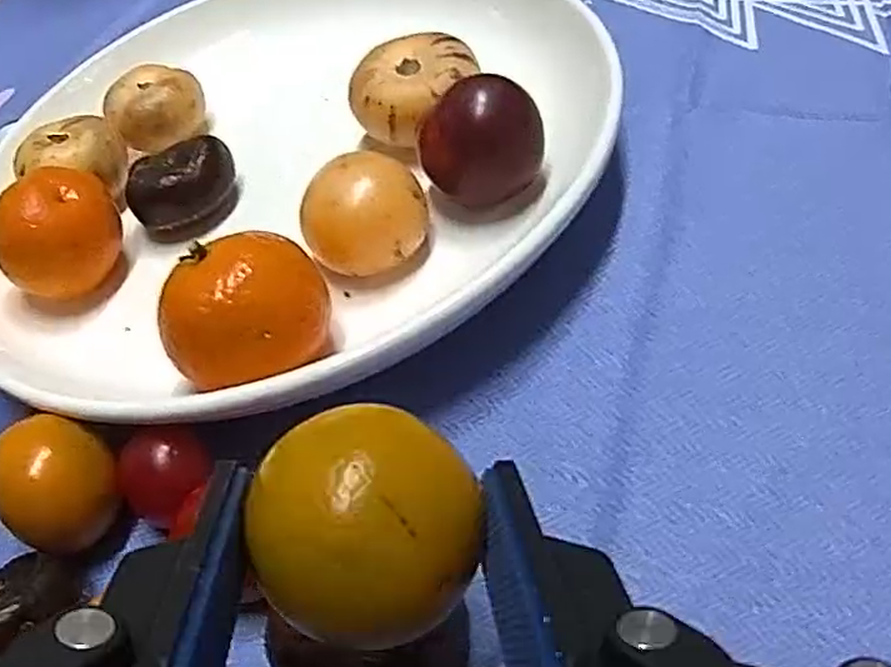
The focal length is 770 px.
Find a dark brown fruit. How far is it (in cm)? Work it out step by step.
Pixel: (481, 146)
Edge pixels: (438, 188), (530, 96)
Size in the image = √((530 - 438)² + (188 - 96)²) = 130 px
True size ≈ 3.8 cm
Distance from the camera = focal length · true size / size in the image = 770 · 3.8 / 130 = 22.5 cm
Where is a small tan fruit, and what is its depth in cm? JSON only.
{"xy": [405, 73], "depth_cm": 25.2}
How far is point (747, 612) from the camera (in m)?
0.140
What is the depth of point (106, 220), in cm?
25.2
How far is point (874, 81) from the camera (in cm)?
24.4
